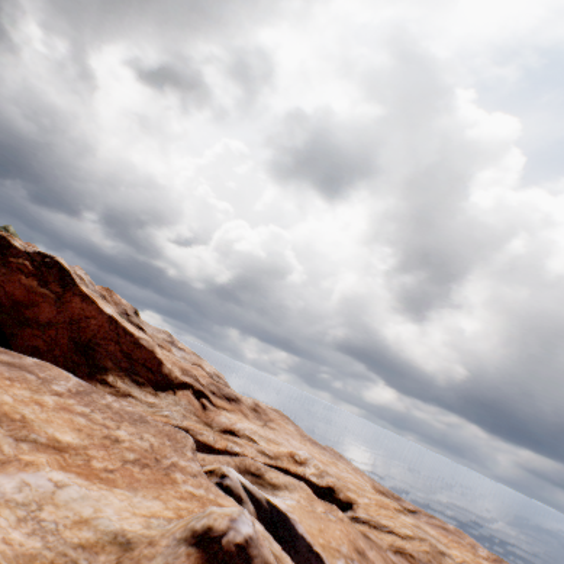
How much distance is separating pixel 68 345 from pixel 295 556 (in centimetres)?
2496

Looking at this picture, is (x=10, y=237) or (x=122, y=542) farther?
(x=10, y=237)

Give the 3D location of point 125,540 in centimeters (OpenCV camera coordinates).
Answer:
(-502, 818, 1425)

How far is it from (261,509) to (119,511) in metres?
8.35

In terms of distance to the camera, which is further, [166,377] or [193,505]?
[166,377]

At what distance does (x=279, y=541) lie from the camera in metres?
22.0

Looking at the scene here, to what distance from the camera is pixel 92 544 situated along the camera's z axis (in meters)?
13.8

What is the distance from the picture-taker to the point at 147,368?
139 feet

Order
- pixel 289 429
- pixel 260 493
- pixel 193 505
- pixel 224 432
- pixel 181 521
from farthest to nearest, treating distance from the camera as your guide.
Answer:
pixel 289 429 > pixel 224 432 > pixel 260 493 > pixel 193 505 > pixel 181 521

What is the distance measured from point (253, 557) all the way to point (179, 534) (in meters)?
2.43

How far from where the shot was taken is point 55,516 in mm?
14609

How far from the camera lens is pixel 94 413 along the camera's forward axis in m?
23.3

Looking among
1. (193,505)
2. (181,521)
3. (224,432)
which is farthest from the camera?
(224,432)

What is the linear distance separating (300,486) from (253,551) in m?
13.7

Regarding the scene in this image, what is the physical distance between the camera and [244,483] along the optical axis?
2312cm

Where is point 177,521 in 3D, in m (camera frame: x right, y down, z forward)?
(-3.84, 8.59, 16.40)

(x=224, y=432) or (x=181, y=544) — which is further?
(x=224, y=432)

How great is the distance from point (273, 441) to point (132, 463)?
25.9 metres

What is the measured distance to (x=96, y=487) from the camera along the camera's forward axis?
1752 cm

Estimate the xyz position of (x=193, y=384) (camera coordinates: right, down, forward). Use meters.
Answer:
(-9.09, 10.33, 45.63)

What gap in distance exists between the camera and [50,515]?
14559mm

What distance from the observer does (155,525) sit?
15.9 meters

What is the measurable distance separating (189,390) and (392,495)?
2914cm
